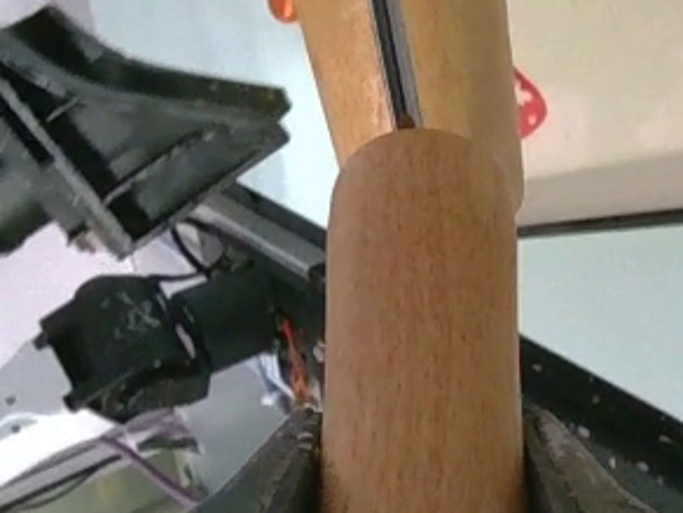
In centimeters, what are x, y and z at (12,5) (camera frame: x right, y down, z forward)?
(-26.8, -20.5, 86.2)

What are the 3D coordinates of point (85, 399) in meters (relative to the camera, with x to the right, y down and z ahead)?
(-0.155, 0.088, 0.625)

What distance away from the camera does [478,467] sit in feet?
0.373

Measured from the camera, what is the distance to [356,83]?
19.0cm

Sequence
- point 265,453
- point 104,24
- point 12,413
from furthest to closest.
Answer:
point 104,24, point 12,413, point 265,453

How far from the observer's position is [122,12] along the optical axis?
0.803 meters

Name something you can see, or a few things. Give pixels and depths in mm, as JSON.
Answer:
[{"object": "roller", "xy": [424, 347], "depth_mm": 124}]

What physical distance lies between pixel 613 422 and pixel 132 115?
0.248m

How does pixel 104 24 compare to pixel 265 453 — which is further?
pixel 104 24

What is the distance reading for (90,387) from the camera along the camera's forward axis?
62.8 cm

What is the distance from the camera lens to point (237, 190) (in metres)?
0.749

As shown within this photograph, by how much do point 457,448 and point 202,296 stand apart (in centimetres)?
58.2

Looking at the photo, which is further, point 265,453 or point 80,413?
point 80,413

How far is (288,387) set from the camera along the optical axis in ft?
2.433

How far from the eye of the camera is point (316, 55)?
0.194 meters

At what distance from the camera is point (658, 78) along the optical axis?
1.153 feet

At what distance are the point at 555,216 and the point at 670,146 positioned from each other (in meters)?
0.078

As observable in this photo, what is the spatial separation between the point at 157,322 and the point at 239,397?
0.715 ft
